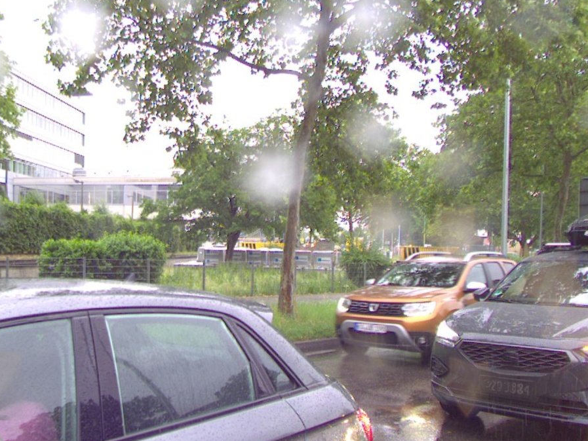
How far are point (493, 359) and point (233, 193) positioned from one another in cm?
2845

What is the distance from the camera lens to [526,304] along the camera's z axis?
657cm

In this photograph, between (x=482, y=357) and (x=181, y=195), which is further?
(x=181, y=195)

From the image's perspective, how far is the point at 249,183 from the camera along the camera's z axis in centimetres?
3346

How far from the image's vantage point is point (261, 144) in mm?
34220

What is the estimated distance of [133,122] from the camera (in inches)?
537

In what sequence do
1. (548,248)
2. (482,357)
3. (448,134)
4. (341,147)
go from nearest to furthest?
(482,357) < (548,248) < (341,147) < (448,134)

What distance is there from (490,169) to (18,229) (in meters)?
17.9

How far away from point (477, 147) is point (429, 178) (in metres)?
3.07

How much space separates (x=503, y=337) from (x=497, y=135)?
2054cm

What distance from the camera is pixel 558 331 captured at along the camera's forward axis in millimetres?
5696

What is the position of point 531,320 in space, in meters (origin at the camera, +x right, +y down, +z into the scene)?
(1.98, 0.83, 6.05)

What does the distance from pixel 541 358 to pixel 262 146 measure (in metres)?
27.9

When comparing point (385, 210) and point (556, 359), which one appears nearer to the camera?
point (556, 359)

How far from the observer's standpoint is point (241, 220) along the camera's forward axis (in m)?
33.4

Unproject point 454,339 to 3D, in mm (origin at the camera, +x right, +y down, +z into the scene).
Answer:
(1391, 1023, 6154)

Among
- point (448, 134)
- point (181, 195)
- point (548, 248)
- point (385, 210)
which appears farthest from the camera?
point (385, 210)

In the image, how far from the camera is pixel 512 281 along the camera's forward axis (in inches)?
319

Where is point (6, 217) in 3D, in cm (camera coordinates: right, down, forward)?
(-1010, -14, 2163)

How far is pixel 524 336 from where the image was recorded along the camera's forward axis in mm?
5780

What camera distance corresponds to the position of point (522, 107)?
2557cm

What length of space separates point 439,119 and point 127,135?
15.3 m

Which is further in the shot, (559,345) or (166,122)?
(166,122)
